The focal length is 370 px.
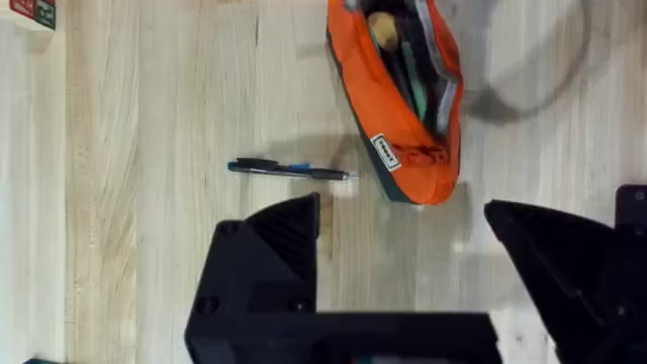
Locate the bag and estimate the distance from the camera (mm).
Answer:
[398, 101], 314 mm

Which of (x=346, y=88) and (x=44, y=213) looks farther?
(x=44, y=213)

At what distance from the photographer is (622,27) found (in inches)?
14.57

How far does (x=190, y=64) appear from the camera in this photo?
0.416 meters

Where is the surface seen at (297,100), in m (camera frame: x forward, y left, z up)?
(0.405, 0.025, 0.094)

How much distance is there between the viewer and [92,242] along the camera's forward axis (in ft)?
1.426

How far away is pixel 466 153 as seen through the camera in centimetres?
38.9

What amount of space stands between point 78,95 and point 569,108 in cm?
54.2

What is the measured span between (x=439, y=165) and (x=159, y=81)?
32.1cm

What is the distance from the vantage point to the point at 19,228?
444 mm

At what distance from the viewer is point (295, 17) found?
40.3 centimetres

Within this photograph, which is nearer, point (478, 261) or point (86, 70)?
point (478, 261)

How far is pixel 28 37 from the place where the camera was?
0.435 meters

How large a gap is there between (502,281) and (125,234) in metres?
0.424

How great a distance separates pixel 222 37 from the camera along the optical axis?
1.350 feet

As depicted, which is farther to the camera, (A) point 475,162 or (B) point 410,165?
(A) point 475,162

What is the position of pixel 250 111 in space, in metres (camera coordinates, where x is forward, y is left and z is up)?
(0.411, 0.078, 0.083)

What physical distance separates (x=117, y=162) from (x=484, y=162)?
41.1 cm
